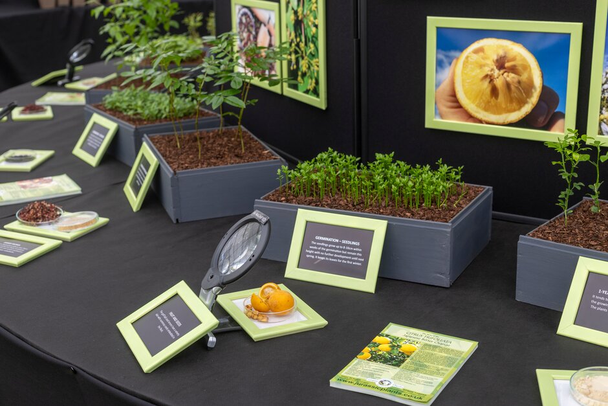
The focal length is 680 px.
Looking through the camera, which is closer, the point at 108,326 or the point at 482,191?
the point at 108,326

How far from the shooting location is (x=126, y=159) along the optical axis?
339cm

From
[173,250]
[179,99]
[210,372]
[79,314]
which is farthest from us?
[179,99]

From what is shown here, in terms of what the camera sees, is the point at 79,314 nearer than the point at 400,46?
Yes

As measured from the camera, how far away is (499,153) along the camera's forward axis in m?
2.57

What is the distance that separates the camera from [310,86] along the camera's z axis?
10.2 feet

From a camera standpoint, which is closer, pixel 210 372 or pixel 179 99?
pixel 210 372

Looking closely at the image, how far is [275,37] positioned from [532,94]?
1.38 m

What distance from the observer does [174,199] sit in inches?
104

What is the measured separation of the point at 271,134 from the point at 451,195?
5.13ft

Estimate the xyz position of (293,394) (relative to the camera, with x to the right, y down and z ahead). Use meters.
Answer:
(-0.03, 0.45, 1.60)

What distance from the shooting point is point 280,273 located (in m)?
2.22

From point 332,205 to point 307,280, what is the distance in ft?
0.89

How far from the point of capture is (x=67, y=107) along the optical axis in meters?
4.38

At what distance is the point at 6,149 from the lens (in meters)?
3.58

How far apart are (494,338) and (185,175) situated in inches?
52.7

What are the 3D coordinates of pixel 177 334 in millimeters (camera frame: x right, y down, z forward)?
(-326, 338, 1760)

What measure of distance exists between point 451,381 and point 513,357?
0.68 ft

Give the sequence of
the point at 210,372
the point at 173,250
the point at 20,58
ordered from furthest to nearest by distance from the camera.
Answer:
the point at 20,58, the point at 173,250, the point at 210,372

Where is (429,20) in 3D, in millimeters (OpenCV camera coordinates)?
(465, -678, 2541)

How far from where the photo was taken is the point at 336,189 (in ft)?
7.79

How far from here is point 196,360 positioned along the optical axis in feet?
5.74

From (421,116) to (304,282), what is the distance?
0.96 meters
